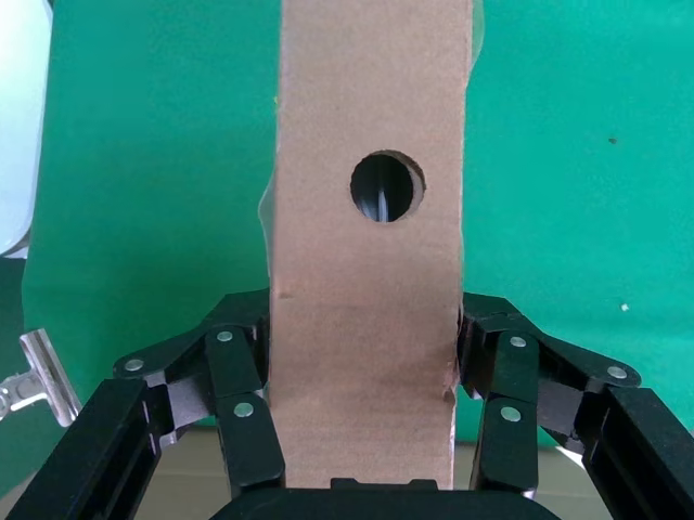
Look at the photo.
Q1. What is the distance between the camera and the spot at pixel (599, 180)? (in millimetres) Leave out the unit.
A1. 408

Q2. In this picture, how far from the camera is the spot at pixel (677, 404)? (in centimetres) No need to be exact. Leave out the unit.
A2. 41

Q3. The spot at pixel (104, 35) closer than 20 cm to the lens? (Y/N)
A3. N

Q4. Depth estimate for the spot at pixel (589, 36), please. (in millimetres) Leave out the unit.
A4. 408

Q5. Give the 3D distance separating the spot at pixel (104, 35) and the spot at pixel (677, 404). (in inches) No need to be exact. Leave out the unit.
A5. 22

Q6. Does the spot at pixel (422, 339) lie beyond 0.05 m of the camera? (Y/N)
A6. Y

